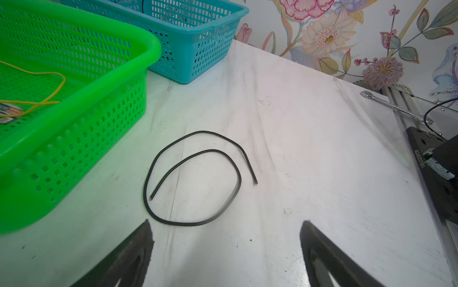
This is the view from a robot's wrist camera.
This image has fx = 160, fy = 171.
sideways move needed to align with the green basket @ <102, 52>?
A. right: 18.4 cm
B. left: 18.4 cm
B
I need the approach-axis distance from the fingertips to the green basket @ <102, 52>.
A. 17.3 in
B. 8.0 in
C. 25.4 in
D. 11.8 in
B
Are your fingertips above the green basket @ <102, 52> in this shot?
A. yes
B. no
B
